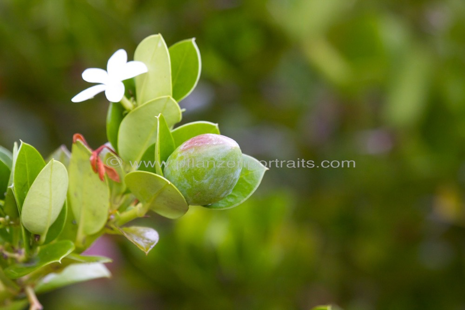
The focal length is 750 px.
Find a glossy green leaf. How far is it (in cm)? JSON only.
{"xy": [86, 193], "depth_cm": 33.7}
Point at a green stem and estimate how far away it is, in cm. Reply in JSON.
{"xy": [129, 214], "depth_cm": 33.2}
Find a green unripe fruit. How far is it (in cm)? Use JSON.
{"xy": [204, 168], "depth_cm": 30.6}
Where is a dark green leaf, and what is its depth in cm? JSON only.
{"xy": [72, 276], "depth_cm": 37.6}
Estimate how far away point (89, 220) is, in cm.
33.7
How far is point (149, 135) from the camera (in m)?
0.333
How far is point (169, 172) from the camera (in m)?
0.315
